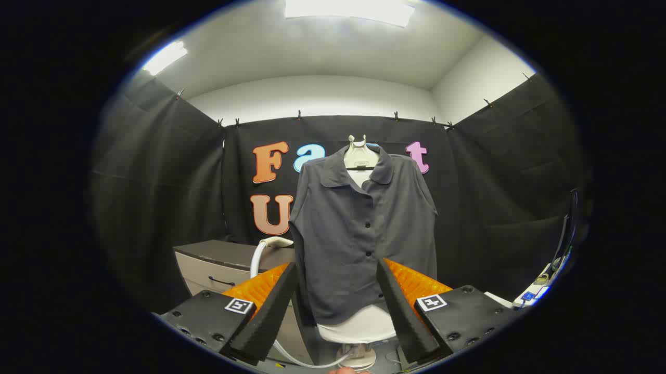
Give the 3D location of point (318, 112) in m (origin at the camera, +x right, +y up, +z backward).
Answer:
(-0.154, 0.786, -1.277)

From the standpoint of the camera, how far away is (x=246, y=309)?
0.058 m

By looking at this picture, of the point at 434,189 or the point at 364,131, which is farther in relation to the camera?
the point at 364,131

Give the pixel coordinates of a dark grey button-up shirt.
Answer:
(364, 234)

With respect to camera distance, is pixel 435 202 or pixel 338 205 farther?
pixel 435 202

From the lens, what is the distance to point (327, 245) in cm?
48.5

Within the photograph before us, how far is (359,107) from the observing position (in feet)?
5.694

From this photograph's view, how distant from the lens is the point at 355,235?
0.488 m

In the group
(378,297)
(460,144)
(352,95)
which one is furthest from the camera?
(352,95)

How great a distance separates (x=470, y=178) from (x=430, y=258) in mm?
1010

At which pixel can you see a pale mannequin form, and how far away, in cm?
[360,156], 57.6 cm

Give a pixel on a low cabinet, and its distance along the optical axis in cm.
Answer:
[223, 262], 44.6 cm

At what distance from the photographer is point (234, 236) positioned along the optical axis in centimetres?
111.3

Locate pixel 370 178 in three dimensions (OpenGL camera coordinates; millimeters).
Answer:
(105, 54, -530)

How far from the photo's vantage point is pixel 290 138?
1202 mm

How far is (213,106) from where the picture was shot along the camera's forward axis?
156.1cm

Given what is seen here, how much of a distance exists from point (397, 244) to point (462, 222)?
97.4 centimetres

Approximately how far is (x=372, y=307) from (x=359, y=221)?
341mm

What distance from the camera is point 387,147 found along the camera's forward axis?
3.827ft

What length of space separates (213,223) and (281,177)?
0.653m

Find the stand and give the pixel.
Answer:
[359,358]
